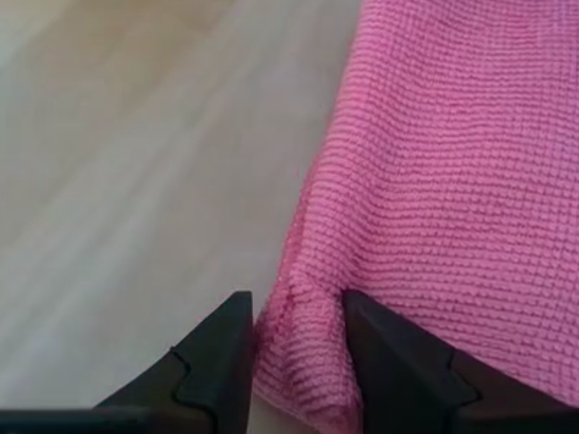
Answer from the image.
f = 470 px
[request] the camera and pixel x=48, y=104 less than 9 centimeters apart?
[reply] Nope.
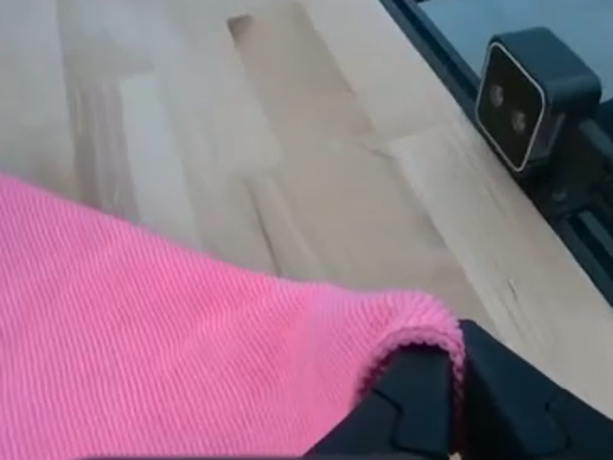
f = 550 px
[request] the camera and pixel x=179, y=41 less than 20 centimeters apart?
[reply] Nope.
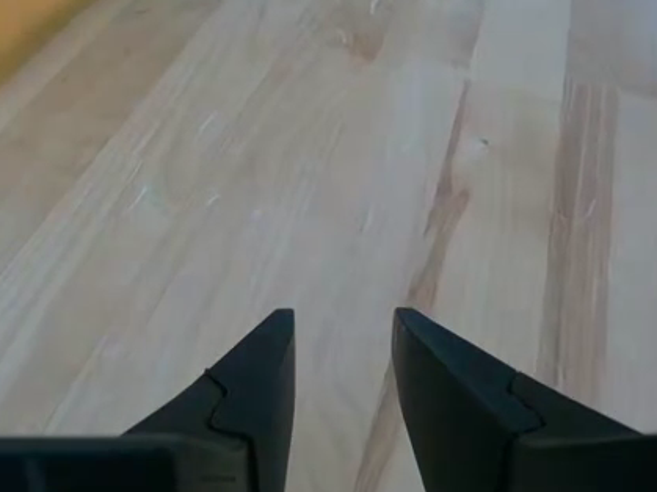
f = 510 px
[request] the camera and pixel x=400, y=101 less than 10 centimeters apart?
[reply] Nope.
